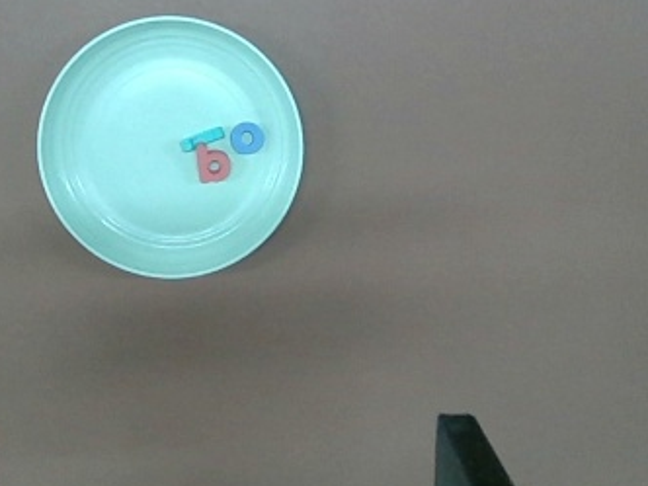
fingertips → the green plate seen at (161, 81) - 43 centimetres
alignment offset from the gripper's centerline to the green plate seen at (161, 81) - left by 7 centimetres, then up by 8 centimetres
